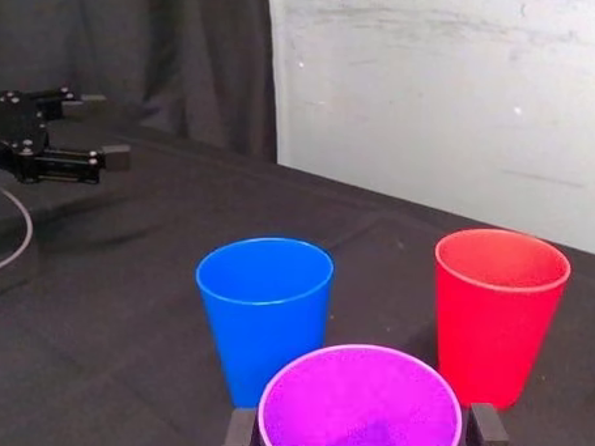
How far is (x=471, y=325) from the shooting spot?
0.772 ft

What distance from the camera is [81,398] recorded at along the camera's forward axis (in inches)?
11.11

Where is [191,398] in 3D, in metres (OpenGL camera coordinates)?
(-0.058, -0.096, -0.280)

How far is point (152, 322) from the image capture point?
0.348 meters

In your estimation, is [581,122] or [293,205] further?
[581,122]

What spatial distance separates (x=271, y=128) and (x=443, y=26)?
1.202ft

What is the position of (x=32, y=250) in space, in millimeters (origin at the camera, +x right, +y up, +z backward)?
(-225, -24, -450)

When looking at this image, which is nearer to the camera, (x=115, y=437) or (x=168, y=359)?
(x=115, y=437)

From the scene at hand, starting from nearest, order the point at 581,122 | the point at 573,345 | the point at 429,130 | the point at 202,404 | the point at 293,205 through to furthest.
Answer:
the point at 202,404, the point at 573,345, the point at 293,205, the point at 581,122, the point at 429,130

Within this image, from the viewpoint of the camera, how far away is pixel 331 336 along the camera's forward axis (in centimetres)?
32.5

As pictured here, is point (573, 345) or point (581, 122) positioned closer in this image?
point (573, 345)

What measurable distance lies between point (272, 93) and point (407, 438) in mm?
842

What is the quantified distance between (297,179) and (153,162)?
0.195 metres

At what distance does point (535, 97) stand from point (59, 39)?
27.12 inches

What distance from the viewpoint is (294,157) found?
3.358ft

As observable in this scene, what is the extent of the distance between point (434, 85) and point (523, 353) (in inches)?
24.08

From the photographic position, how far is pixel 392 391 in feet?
0.603

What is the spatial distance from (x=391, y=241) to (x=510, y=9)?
0.421 m

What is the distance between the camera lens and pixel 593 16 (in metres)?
0.613

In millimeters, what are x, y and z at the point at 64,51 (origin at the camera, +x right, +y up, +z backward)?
(-347, 255, -814)

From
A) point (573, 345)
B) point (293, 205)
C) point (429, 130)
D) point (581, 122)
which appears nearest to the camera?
point (573, 345)

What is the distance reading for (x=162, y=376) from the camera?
0.974 ft

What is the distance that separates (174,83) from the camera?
0.927 meters
